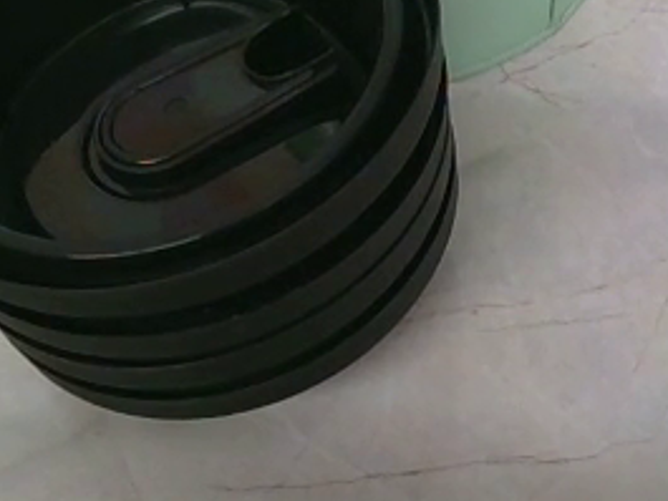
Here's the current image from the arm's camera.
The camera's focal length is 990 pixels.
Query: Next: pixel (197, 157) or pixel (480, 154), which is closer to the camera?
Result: pixel (197, 157)
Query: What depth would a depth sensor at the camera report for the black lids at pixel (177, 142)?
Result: 16.3 centimeters
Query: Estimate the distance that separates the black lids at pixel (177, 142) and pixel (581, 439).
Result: 8.4 centimeters
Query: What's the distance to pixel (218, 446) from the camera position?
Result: 17.3 centimeters
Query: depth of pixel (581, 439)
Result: 16.7 centimeters
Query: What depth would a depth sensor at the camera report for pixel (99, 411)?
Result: 18.0 centimeters
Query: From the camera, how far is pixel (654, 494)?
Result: 15.9 centimeters
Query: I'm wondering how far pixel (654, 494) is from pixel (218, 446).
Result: 7.4 centimeters
